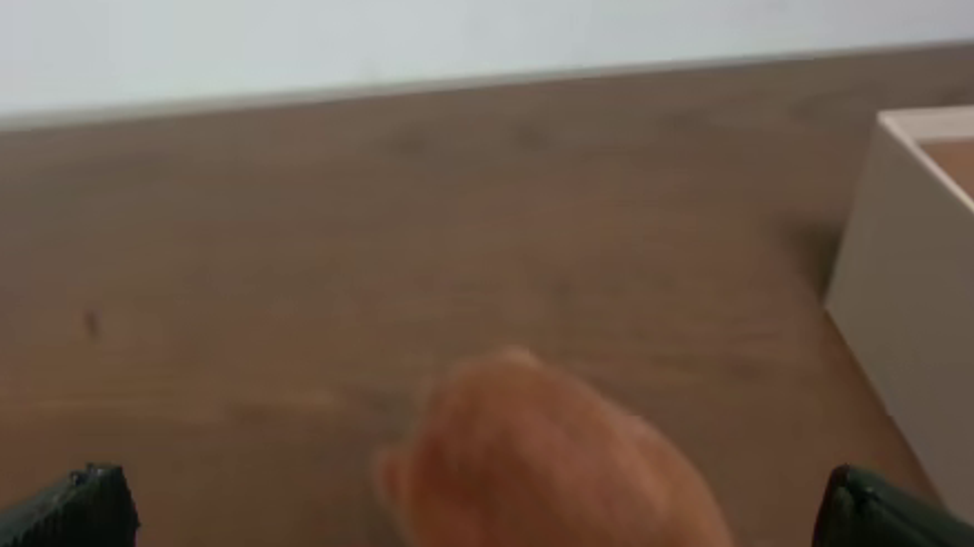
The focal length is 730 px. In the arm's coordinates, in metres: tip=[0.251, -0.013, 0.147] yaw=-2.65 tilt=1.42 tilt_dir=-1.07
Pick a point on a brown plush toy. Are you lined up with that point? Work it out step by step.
Brown plush toy: at (550, 501)
Where the gripper would land if lowered vertically: below the picture
Offset right in the picture ≈ 0.018 m
Offset up in the picture ≈ 0.054 m
Picture right, in the arm's axes = (cos(yaw), sin(yaw)) = (cos(-2.65), sin(-2.65)) = (-0.882, -0.472)
Picture up, in the arm's axes = (-sin(yaw), cos(yaw)) = (0.472, -0.882)
Move = offset right × picture right + offset up × picture up = 0.018 × (-0.882, -0.472) + 0.054 × (0.472, -0.882) = (0.010, -0.056) m
New position = tip + move = (0.251, -0.013) + (0.010, -0.056) = (0.261, -0.069) m
Length of the move = √(0.010² + (-0.056)²) = 0.057 m
Lined up (within 0.02 m)? 0.057 ≥ 0.02, so no
